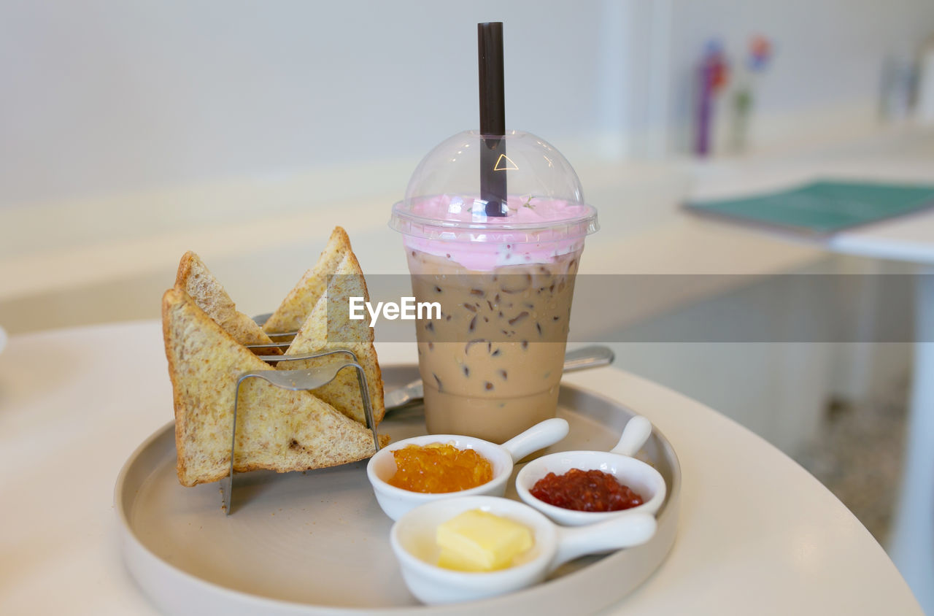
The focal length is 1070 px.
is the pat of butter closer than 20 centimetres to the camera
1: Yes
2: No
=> 2
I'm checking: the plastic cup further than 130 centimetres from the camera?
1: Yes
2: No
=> 2
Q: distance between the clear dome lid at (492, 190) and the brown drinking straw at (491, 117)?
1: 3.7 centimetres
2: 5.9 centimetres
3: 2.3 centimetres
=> 1
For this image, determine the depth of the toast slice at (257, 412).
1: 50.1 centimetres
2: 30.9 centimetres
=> 1
